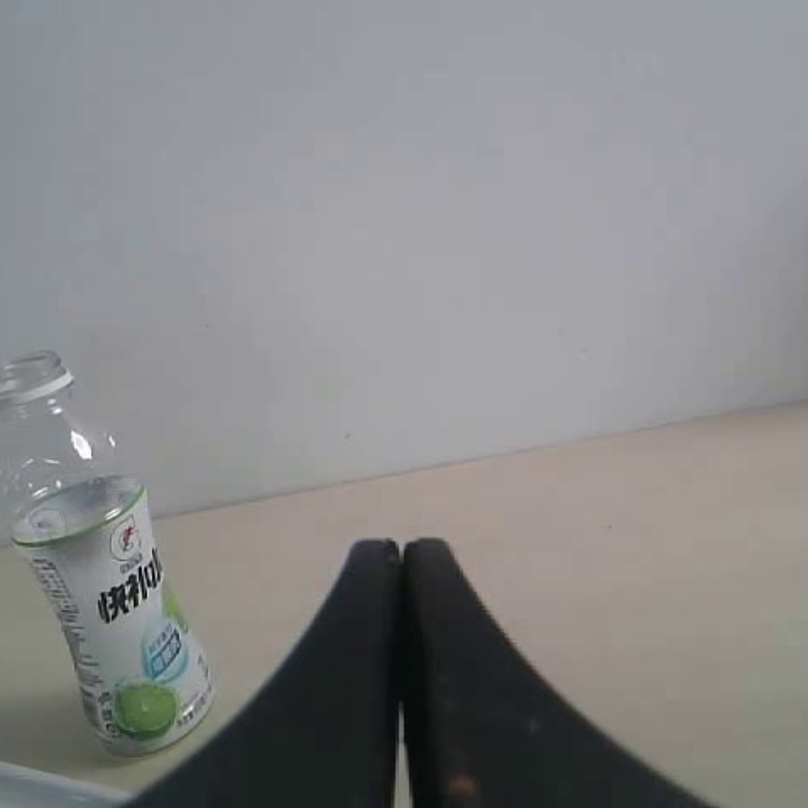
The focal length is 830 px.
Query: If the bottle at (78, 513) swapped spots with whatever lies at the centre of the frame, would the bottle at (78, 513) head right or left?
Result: right
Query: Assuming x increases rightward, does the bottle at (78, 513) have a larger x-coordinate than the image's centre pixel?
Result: no
